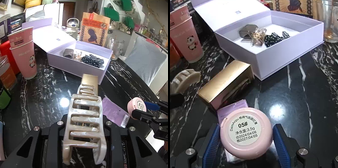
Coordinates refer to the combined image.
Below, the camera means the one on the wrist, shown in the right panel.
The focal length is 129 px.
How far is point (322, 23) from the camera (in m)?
0.25
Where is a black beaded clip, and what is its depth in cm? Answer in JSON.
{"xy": [273, 38], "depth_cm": 29.9}
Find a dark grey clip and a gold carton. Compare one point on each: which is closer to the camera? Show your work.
Dark grey clip: at (248, 31), depth: about 34.1 cm
Gold carton: at (226, 83), depth: about 20.8 cm
Depths: 20.8 < 34.1
Answer: gold carton
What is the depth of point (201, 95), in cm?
20.4
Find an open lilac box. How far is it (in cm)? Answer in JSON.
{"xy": [291, 47], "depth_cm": 24.1}
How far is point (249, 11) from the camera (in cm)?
38.7
